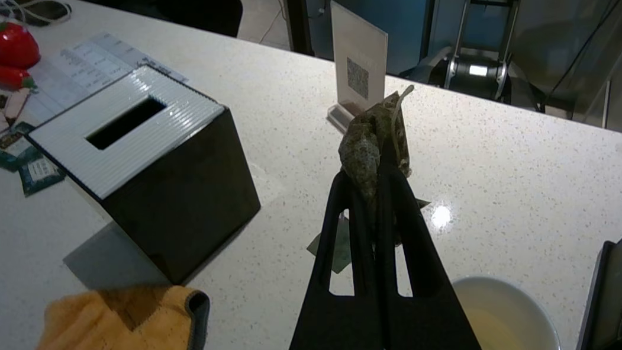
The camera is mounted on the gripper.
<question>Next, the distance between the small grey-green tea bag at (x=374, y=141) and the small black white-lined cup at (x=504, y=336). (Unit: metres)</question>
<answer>0.265m</answer>
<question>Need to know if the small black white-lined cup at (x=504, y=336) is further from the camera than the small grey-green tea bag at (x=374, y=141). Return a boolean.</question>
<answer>true</answer>
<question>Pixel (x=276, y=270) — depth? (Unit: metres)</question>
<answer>0.416m</answer>
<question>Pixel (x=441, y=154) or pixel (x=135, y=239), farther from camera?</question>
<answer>pixel (x=441, y=154)</answer>
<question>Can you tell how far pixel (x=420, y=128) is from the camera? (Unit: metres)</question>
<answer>0.529m</answer>
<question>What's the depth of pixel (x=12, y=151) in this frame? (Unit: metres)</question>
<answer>0.572m</answer>
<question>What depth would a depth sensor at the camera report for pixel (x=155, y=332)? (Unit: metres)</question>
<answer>0.379m</answer>
